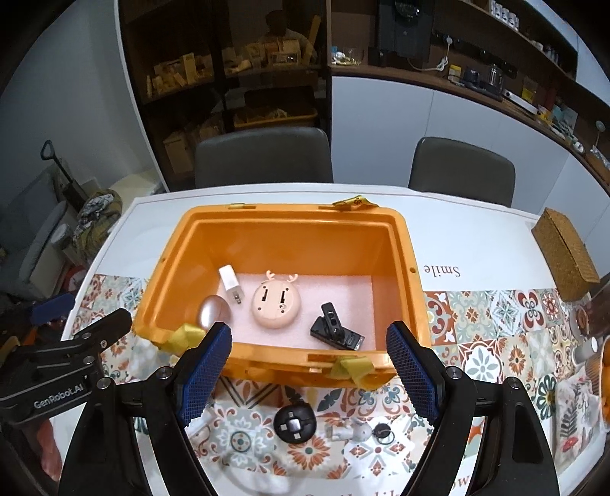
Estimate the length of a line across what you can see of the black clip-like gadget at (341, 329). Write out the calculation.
Physical size ≈ 7.0 cm
Opposite edges: (317, 317), (363, 340)
Size in pixels = √((363 - 317)² + (340 - 317)²) = 51 px
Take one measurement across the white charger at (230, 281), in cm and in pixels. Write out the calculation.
Physical size ≈ 6.4 cm
Opposite edges: (223, 266), (240, 304)
Size in pixels = √((240 - 223)² + (304 - 266)²) = 42 px
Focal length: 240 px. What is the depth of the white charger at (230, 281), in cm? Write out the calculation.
Depth = focal length × physical size / size in pixels = 240 × 6.4 / 42 = 36.6 cm
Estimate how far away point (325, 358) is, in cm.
17.6
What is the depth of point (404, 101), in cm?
66.5
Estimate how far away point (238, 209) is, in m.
0.292
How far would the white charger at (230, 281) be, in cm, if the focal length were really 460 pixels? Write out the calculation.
Depth = focal length × physical size / size in pixels = 460 × 6.4 / 42 = 70.1 cm
